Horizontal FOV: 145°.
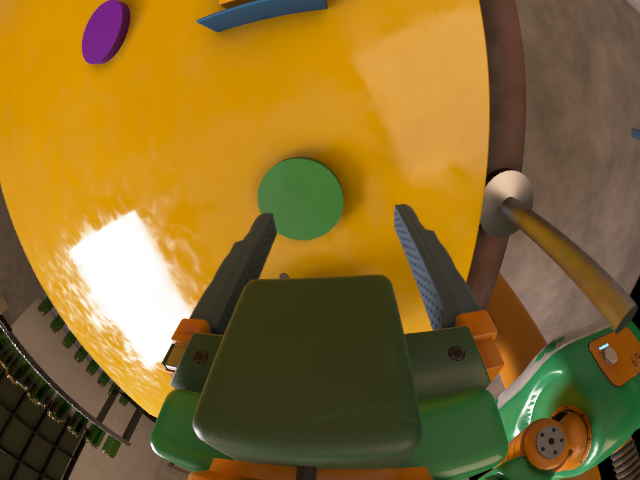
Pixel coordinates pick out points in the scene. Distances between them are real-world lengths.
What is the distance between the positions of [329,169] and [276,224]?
0.210ft

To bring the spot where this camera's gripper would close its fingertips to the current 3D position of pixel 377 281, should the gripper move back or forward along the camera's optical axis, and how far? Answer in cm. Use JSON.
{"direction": "back", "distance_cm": 12.0}

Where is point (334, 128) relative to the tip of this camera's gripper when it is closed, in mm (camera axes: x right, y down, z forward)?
(2, -70, 9)

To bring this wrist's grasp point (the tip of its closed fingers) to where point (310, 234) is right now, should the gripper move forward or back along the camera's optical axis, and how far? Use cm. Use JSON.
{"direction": "forward", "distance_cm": 4.3}

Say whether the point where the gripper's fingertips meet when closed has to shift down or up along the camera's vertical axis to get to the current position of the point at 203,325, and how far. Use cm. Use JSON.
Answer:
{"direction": "down", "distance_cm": 4.4}

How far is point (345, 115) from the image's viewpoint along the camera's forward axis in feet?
0.563

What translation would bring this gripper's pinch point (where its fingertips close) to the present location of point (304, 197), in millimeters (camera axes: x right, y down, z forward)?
(-22, -20, 28)

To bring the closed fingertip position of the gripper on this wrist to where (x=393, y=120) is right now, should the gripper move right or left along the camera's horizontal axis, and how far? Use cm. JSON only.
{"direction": "right", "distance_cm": 4.6}

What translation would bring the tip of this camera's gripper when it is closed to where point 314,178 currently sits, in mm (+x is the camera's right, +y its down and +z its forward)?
(-14, -33, 20)

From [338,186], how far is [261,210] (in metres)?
0.067

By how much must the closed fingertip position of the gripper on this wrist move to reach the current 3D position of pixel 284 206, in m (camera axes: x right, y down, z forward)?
(-0.038, -0.013, 0.034)

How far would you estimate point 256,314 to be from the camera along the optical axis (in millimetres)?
43

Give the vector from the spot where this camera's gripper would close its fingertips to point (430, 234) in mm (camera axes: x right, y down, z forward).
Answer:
(47, 11, -47)

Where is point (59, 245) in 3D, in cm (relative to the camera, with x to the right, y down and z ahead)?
(-47.5, 1.0, 28.4)

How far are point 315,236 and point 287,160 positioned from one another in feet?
0.220

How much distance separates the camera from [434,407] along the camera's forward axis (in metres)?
0.041

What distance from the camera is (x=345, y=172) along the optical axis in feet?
0.634

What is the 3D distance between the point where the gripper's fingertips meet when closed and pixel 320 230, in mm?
42

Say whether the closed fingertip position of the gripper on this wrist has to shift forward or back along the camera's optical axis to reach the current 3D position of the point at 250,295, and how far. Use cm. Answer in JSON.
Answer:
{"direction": "back", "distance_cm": 12.0}

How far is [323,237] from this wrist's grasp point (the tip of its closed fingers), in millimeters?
57
